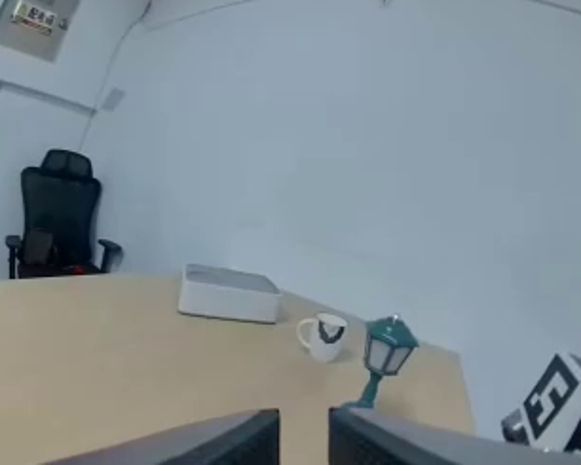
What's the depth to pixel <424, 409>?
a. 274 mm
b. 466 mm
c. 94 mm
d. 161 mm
b
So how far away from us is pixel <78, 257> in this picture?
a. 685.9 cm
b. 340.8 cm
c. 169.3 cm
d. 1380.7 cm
c
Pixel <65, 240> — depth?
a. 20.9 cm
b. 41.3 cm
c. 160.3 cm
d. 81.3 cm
c
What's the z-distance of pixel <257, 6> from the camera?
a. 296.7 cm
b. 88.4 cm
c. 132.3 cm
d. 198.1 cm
c
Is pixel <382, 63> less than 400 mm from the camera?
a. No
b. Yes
a
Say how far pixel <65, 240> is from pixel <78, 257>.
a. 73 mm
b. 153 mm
b
